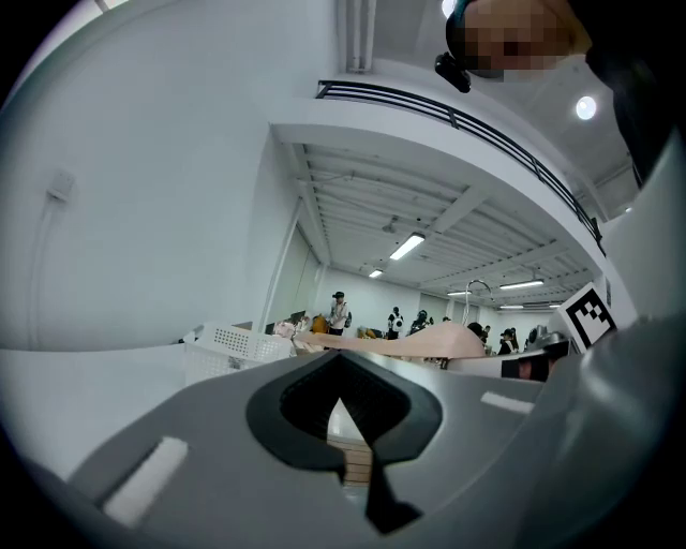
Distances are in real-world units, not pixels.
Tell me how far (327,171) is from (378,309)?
4.741 metres

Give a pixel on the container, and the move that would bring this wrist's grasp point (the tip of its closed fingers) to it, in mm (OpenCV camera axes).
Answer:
[230, 349], offset (-471, 272, 460)

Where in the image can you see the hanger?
[414,340]

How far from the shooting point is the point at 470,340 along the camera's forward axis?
154mm

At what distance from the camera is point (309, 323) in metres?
5.457

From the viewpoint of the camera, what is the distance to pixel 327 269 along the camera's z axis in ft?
19.030

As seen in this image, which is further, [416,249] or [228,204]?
[416,249]

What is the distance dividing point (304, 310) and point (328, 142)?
15.547 feet

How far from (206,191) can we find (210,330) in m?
0.765

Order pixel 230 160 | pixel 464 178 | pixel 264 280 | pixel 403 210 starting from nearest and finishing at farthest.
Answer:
1. pixel 230 160
2. pixel 464 178
3. pixel 264 280
4. pixel 403 210

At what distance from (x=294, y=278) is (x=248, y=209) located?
2.320 metres

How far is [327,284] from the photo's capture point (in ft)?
18.720

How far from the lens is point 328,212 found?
9.103ft

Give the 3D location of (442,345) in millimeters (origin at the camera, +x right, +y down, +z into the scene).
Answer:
(120, 87, 163)

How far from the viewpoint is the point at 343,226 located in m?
3.172

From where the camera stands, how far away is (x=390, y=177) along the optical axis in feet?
5.371

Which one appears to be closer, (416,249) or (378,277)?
(416,249)

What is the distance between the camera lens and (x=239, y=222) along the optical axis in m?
1.088

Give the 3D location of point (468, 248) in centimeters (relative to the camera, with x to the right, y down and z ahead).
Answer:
(242.8, -45.7, 256.1)
